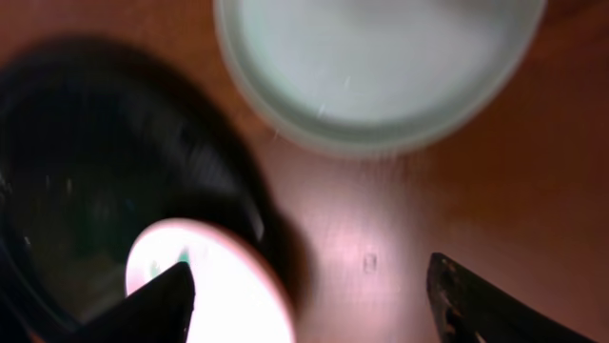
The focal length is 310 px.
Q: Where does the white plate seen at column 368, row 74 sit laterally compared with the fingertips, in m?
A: right by 0.044
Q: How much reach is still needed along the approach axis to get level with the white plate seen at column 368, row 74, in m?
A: 0.145
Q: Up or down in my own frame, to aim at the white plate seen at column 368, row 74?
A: up
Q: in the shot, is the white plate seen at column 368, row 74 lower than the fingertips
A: no
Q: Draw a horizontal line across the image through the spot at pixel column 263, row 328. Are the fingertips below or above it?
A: above
